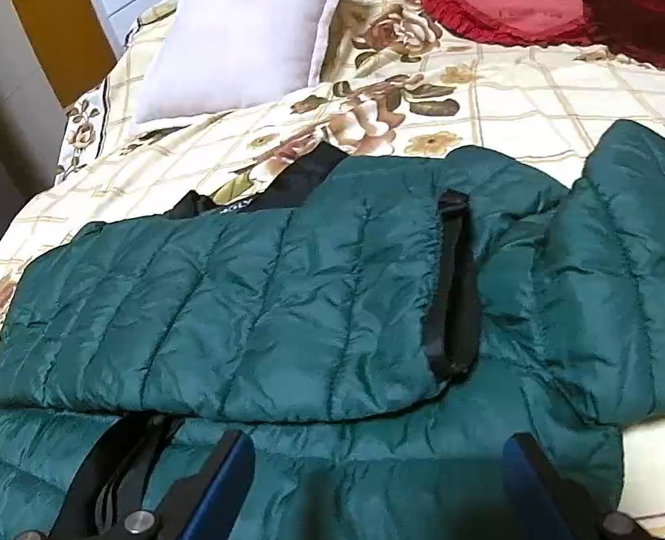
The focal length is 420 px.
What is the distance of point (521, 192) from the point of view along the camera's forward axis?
0.745 feet

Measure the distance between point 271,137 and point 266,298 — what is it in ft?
1.151

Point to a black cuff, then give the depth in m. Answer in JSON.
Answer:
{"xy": [456, 292], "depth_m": 0.166}

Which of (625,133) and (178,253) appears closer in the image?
(625,133)

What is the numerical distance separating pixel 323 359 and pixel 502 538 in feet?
0.337

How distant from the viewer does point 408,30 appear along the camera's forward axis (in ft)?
2.601

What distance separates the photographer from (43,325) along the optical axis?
270 mm

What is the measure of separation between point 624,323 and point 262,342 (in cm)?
15.7

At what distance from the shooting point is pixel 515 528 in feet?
0.362

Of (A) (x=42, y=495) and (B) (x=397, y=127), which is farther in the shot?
(B) (x=397, y=127)

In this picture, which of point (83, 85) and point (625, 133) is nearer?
point (625, 133)

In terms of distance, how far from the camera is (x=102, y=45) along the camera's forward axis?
1.041 meters

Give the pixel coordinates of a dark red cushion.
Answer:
[654, 3]

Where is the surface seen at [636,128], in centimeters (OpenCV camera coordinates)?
(17.3, -9.1, 18.9)

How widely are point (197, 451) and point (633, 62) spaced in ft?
2.817

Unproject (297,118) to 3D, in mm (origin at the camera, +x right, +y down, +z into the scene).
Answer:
(-49, -202, 534)

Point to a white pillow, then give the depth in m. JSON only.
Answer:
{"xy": [249, 45], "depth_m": 0.672}

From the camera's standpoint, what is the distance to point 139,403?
184mm

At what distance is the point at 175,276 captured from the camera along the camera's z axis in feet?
0.786

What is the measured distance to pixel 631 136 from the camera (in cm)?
18.4
